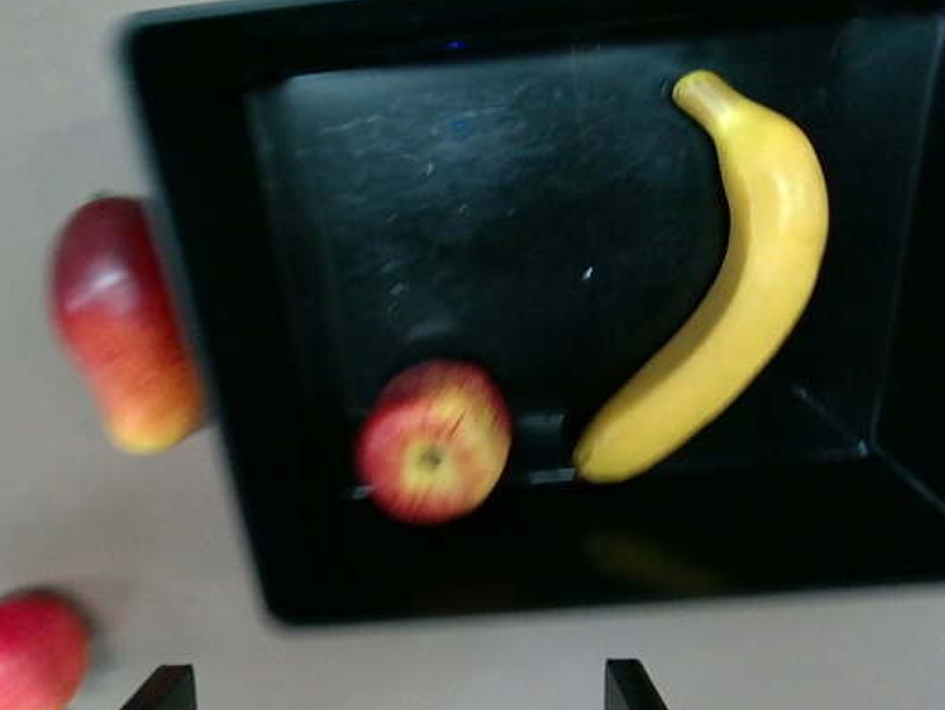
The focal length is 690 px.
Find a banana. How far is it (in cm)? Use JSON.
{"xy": [738, 326], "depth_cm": 30.2}
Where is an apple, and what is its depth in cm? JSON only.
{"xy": [433, 444], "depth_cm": 30.3}
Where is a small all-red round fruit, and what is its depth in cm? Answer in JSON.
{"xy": [4, 675], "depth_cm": 37.5}
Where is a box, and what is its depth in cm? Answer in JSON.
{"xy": [404, 174], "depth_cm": 31.6}
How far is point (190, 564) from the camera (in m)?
0.409
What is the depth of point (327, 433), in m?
0.369
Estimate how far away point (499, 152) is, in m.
0.311
